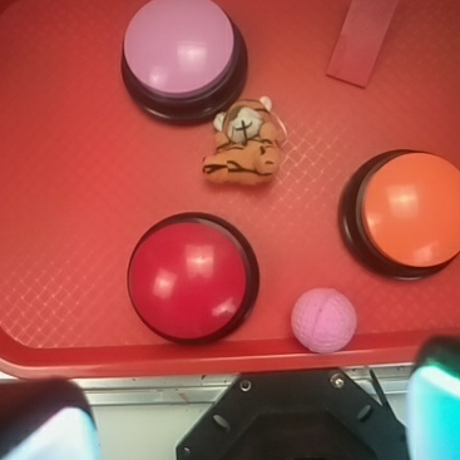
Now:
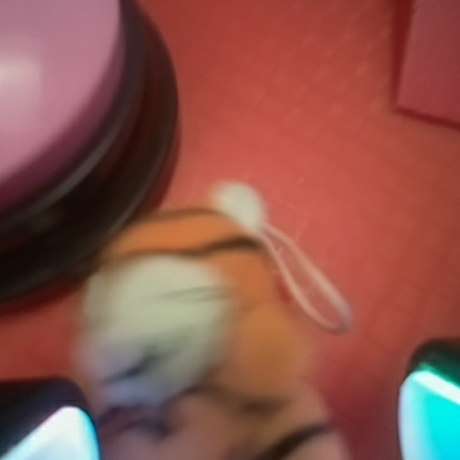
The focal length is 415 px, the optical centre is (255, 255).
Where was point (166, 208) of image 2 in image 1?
[240, 100]
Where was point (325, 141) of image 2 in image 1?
[296, 84]
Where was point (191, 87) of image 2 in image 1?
[253, 60]
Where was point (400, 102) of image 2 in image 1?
[328, 72]
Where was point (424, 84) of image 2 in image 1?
[338, 66]
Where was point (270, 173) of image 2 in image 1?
[274, 93]
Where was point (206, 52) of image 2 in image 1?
[261, 47]
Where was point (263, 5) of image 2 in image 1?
[285, 28]
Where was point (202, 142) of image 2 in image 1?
[254, 80]
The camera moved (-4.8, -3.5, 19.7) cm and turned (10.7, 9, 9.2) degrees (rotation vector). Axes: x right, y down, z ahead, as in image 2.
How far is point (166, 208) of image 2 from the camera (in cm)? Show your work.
Same point in image 1: (240, 100)
Lens distortion: small
Corrected for the turn = (240, 100) rotated by (-10.7, -9, -9.2) degrees = (158, 190)
Disparity in y = 190 - 208 = -18 px
Pixels from centre = 190 - 255 = -65 px
Depth = (focal length * move down - pixels from centre * move ahead) / disparity = (415 * (-3.5) - (-65) * 19.7) / (-18) = (-1452.5 - (-1280.5)) / (-18) = -172 / (-18) = 9.6 cm
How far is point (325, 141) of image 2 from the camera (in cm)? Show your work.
Same point in image 1: (296, 84)
Lens distortion: small
Corrected for the turn = (296, 84) rotated by (-10.7, -9, -9.2) degrees = (210, 170)
Disparity in x = 210 - 325 = -115 px
Pixels from centre = 210 - 255 = -45 px
Depth = (focal length * move right - pixels from centre * move ahead) / disparity = (415 * (-4.8) - (-45) * 19.7) / (-115) = (-1992 - (-886.5)) / (-115) = -1105.5 / (-115) = 9.6 cm
